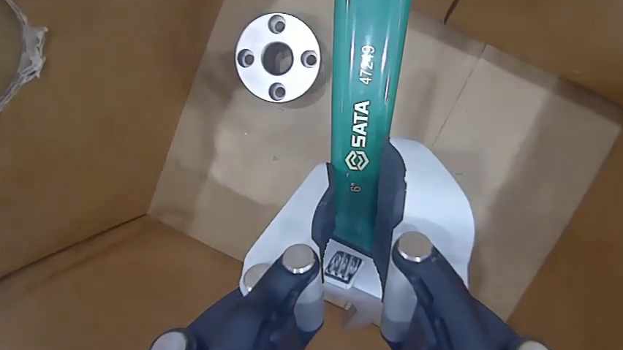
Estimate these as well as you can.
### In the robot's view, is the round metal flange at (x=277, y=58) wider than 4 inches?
no

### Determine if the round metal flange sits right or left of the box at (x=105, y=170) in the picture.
right

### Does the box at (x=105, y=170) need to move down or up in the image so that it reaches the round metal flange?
up

